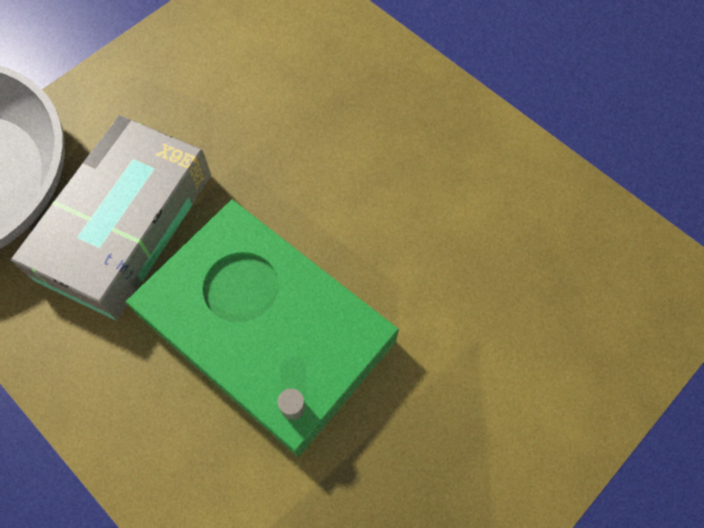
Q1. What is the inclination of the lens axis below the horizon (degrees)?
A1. around 66 deg

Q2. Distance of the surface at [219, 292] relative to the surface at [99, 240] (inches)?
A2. around 2.3 in

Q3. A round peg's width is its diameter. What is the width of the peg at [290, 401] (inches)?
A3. around 0.4 in

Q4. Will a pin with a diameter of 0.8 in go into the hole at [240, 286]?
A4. yes

